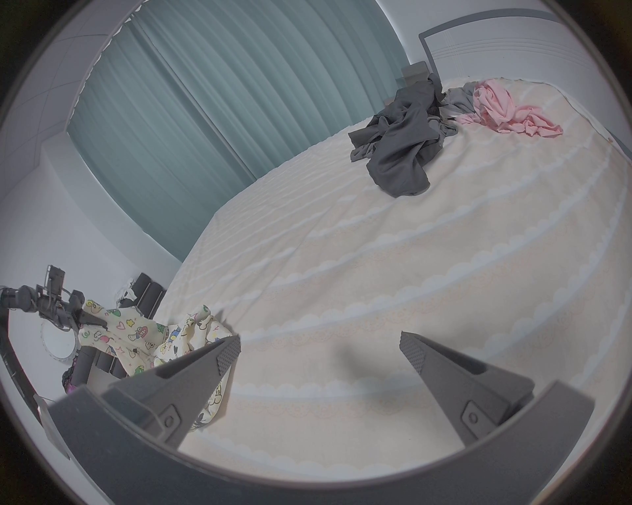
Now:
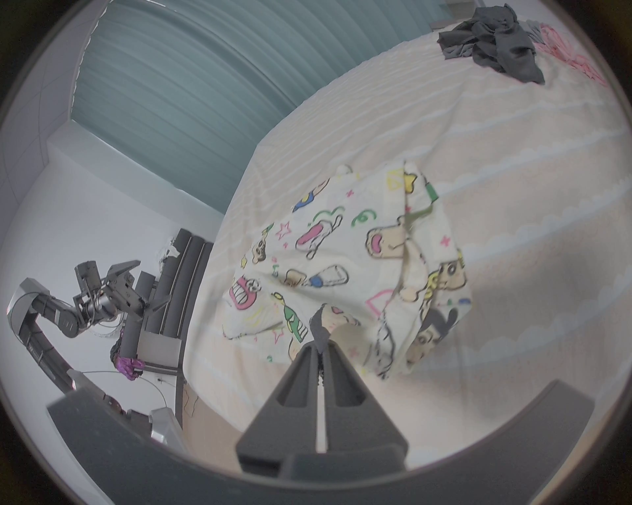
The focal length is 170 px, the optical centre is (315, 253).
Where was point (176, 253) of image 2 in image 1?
[133, 297]
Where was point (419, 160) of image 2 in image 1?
[247, 306]
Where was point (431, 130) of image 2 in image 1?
[270, 274]
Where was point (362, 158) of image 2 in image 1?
[231, 286]
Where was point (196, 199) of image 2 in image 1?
[160, 246]
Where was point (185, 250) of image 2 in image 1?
[142, 295]
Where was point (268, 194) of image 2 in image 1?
[192, 285]
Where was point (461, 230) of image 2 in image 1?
[236, 372]
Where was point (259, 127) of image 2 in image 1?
[224, 192]
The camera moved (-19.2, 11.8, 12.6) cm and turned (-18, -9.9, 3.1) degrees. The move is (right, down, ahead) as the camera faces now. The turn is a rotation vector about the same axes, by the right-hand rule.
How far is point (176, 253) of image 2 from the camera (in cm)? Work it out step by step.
Same point in image 1: (133, 297)
Lens distortion: too large to triangulate
Estimated depth ~ 155.9 cm
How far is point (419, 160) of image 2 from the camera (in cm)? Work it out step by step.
Same point in image 1: (247, 306)
Lens distortion: too large to triangulate
Estimated depth ~ 17.5 cm
